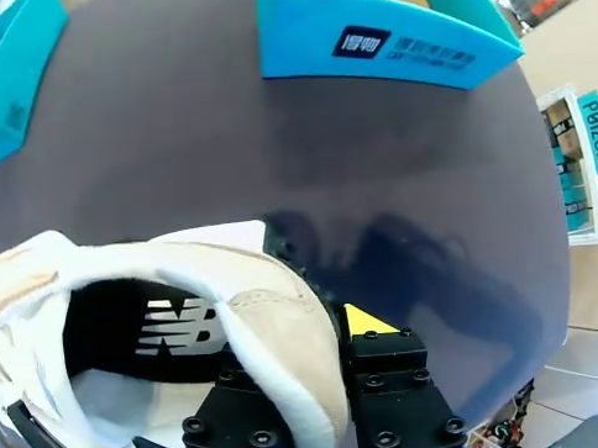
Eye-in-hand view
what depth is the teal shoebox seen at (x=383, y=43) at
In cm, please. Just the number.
23.1
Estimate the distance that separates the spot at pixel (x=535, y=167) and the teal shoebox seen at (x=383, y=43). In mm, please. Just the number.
435
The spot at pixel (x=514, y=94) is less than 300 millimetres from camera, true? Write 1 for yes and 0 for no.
0
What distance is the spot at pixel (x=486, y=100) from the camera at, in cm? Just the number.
35.2
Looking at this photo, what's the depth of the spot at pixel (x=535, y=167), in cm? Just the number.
36.8
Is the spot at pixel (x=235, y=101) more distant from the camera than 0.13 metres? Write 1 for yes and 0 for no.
1
